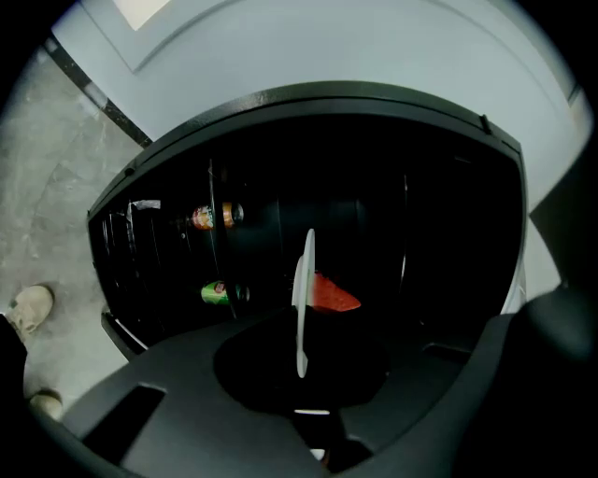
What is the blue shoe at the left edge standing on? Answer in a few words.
The shoe is beige, on a grey floor.
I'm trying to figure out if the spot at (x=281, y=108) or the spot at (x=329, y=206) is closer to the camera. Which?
The spot at (x=281, y=108)
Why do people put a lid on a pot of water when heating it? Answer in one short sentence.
A lid traps heat so the water boils sooner.
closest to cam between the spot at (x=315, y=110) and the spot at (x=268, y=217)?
The spot at (x=315, y=110)
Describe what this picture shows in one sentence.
A wrist or gripper camera looks down into a dark container holding a green item, an orange-labelled item, a red object and a thin pale object, with a grey floor and beige shoes off to the left.
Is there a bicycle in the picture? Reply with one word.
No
